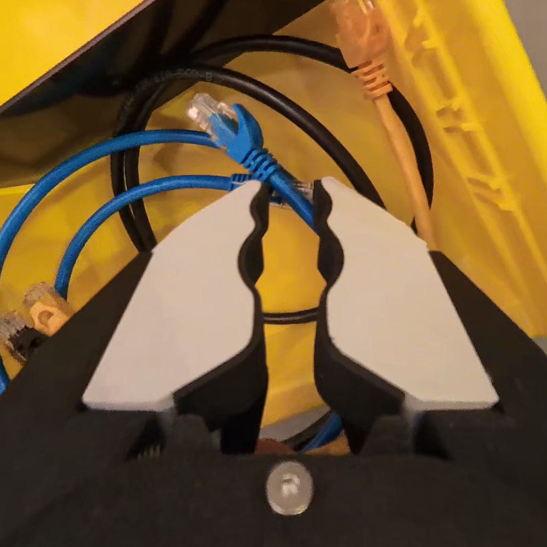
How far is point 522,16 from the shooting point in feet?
0.467

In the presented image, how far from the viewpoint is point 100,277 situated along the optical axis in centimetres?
21.9

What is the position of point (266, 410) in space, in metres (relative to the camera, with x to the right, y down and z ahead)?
(-0.002, 0.063, 0.199)

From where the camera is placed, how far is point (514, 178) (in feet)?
0.290

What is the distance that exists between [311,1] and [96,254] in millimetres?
165

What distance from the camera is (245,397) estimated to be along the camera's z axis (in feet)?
0.254

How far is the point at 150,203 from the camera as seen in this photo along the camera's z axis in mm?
205

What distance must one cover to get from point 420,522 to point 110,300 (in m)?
0.066

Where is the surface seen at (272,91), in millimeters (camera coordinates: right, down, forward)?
(0, -64, 129)

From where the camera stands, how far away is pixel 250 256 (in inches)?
3.84

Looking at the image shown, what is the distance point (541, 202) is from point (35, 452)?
0.104 meters

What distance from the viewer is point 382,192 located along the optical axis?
17.5 centimetres

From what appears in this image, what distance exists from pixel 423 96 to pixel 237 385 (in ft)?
0.341

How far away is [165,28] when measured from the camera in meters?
0.120
